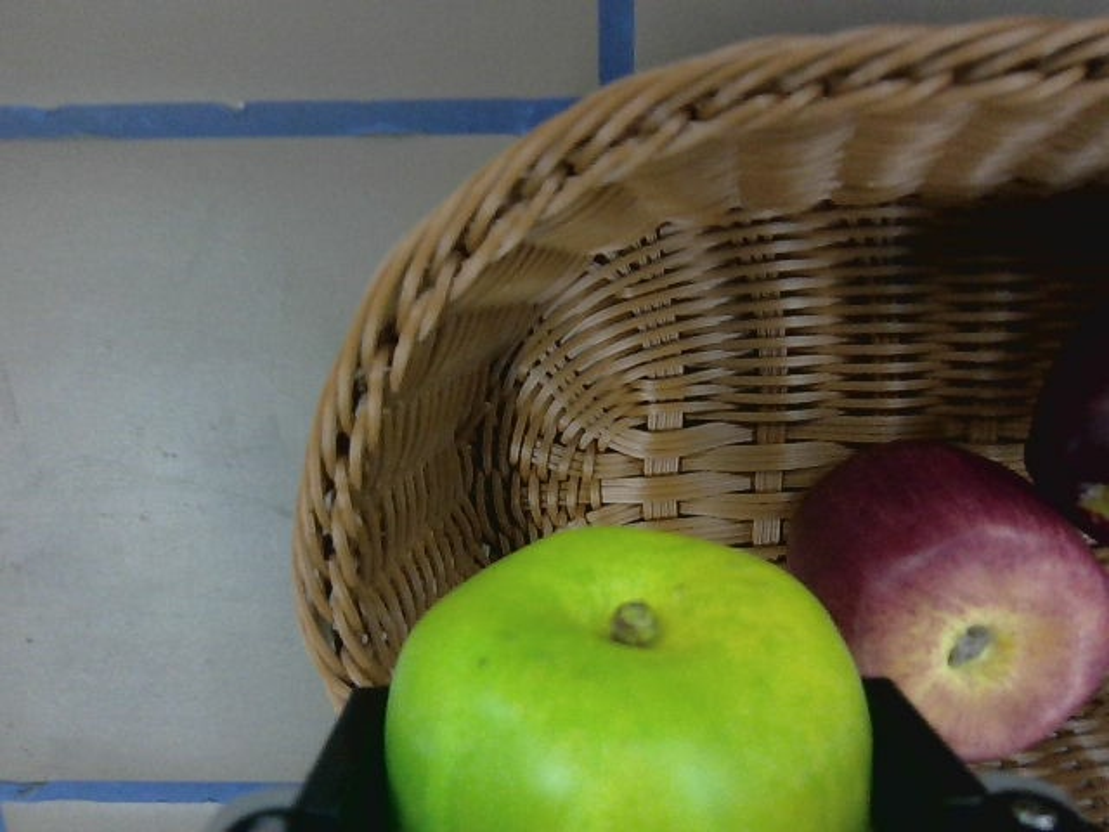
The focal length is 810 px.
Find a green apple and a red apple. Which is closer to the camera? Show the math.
Green apple: pixel (636, 680), depth ≈ 12.0 cm
Red apple: pixel (960, 588), depth ≈ 18.7 cm
Depths: 12.0 < 18.7
Closer to the camera: green apple
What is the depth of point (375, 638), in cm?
20.7
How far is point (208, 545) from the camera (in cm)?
26.9
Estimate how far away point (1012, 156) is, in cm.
20.2
